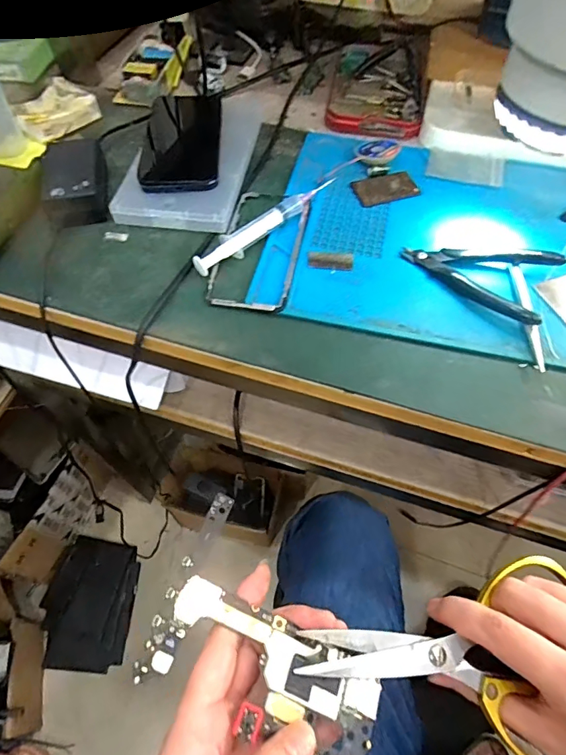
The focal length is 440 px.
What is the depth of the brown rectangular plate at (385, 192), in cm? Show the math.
Endpoints: (355, 196), (414, 182)
True span ≈ 5.9 cm
Span in the image = sqrt((414 - 355)^2 + (196 - 182)^2) = 61 px
Depth = focal length * true span / span in the image = 440 * 5.9 / 61 = 42.6 cm
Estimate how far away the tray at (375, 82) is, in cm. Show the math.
Endpoints: (404, 37), (404, 141)
True span ≈ 12.1 cm
Span in the image = 141 - 37 = 104 px
Depth = focal length * true span / span in the image = 440 * 12.1 / 104 = 51.2 cm
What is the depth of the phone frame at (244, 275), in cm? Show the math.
Endpoints: (268, 194), (238, 310)
True span ≈ 10.4 cm
Span in the image = sqrt((268 - 238)^2 + (310 - 194)^2) = 120 px
Depth = focal length * true span / span in the image = 440 * 10.4 / 120 = 38.1 cm
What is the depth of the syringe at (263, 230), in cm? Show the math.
Endpoints: (196, 270), (335, 177)
True span ≈ 14.8 cm
Span in the image = sqrt((335 - 196)^2 + (270 - 177)^2) = 167 px
Depth = focal length * true span / span in the image = 440 * 14.8 / 167 = 39.0 cm
